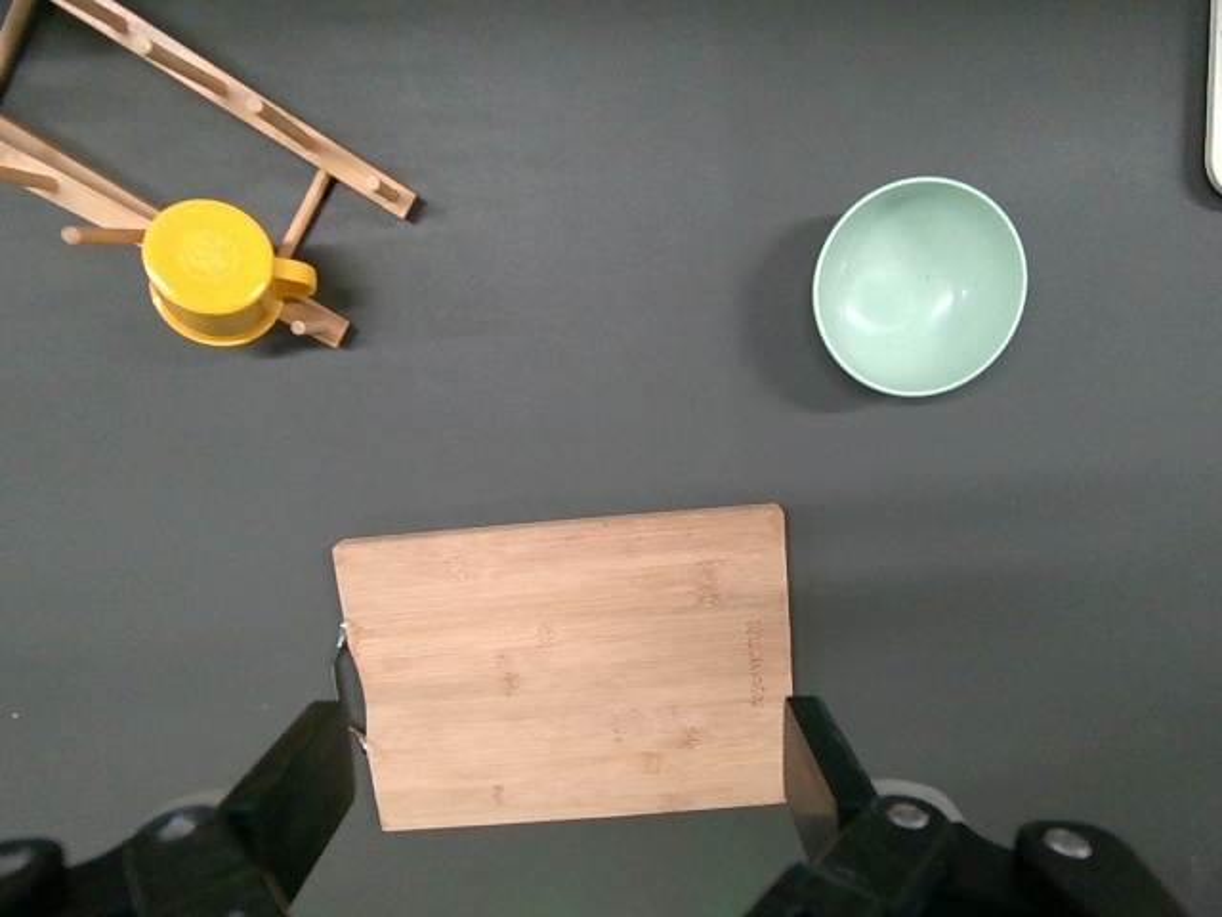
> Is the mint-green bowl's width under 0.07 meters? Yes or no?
no
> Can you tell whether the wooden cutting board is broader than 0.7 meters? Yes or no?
no
